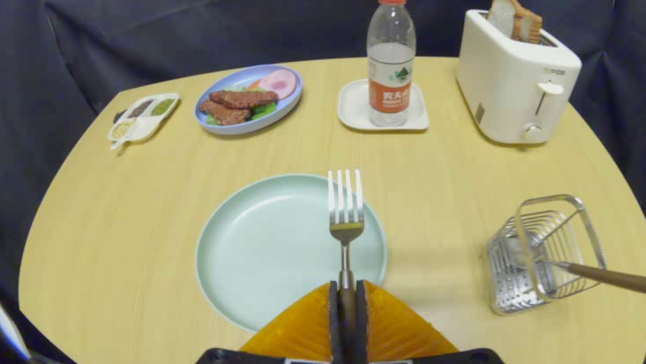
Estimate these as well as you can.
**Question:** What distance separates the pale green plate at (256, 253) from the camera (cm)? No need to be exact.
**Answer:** 30 cm

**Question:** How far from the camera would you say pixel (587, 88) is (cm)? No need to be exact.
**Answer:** 54 cm

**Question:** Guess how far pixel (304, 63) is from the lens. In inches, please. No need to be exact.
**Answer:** 23 in

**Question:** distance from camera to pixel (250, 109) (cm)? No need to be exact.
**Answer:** 46 cm

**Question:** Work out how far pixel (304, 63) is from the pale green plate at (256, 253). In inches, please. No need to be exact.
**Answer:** 19 in

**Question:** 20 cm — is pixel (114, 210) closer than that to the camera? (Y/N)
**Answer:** N

